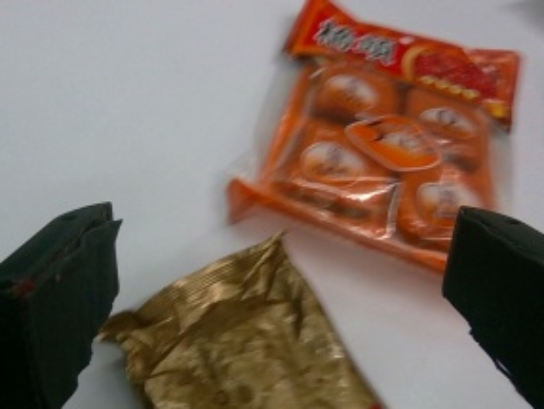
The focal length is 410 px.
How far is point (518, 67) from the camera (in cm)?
33.4
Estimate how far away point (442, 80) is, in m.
0.332
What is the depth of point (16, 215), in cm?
20.6
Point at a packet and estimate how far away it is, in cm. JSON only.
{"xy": [375, 164], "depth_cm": 23.6}
